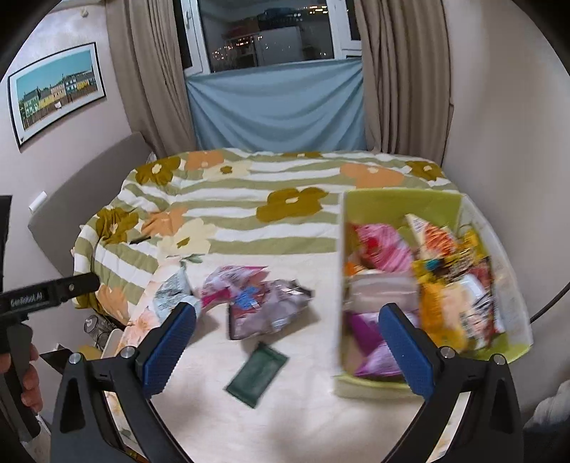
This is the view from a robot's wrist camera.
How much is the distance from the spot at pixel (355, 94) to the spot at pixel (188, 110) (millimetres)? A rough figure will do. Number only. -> 1158
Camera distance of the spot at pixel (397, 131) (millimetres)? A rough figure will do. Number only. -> 1140
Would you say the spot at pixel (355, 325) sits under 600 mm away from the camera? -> yes
